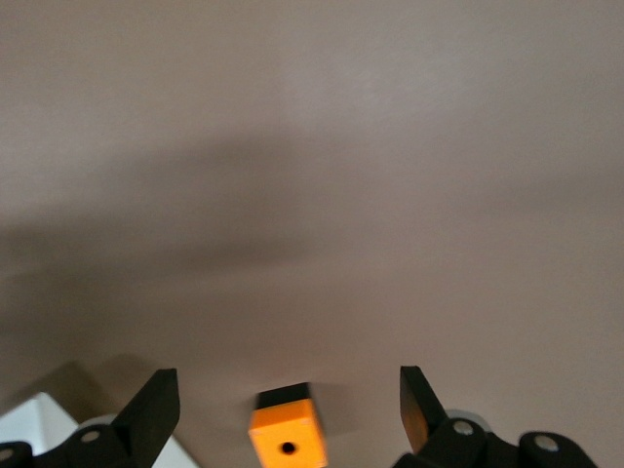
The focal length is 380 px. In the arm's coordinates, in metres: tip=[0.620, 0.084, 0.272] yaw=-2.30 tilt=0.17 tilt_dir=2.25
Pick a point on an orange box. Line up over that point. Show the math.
Orange box: at (285, 437)
Going straight down, the gripper lands at: (309, 218)
Gap right in the picture ≈ -0.031 m
Gap up in the picture ≈ -0.256 m
Picture right, in the arm's axes = (cos(yaw), sin(yaw)) = (cos(-2.30), sin(-2.30)) = (-0.666, -0.746)
Picture up, in the arm's axes = (-sin(yaw), cos(yaw)) = (0.746, -0.666)
Move = gap right * picture right + gap up * picture up = -0.031 * (-0.666, -0.746) + (-0.256) * (0.746, -0.666) = (-0.170, 0.194) m
New position = tip + move = (0.620, 0.084) + (-0.170, 0.194) = (0.450, 0.278) m
Length of the move = sqrt((-0.170)^2 + 0.194^2) = 0.258 m
Lined up before moving (within 0.02 m)? 0.258 >= 0.02, so no
